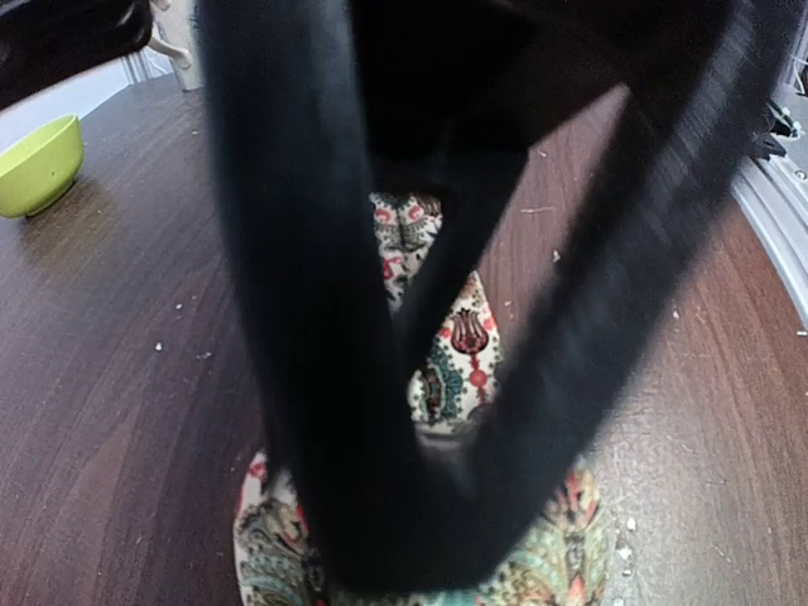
Operator: Robot, how far forward along the gripper's pointing direction is the fabric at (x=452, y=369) from your fingertips?
a) 5.2 cm
b) 3.4 cm
Robot: a
Operator: Lateral offset direction of the fabric relative to the TCP: left or right?
a) right
b) left
Robot: a
